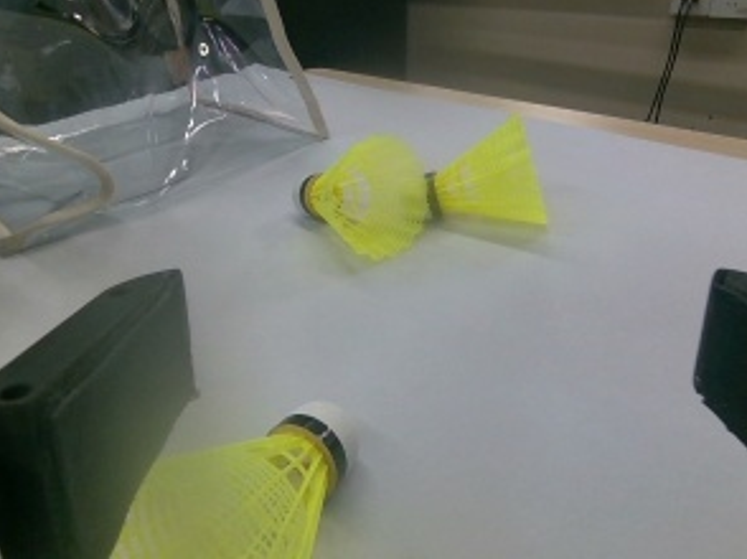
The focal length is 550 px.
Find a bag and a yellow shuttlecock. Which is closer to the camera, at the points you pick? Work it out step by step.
Bag: pixel (92, 69), depth: about 33.1 cm
Yellow shuttlecock: pixel (364, 196), depth: about 30.0 cm
Depths: 30.0 < 33.1
Answer: yellow shuttlecock
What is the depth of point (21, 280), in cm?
29.3
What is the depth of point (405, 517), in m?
0.168
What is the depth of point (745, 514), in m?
0.163
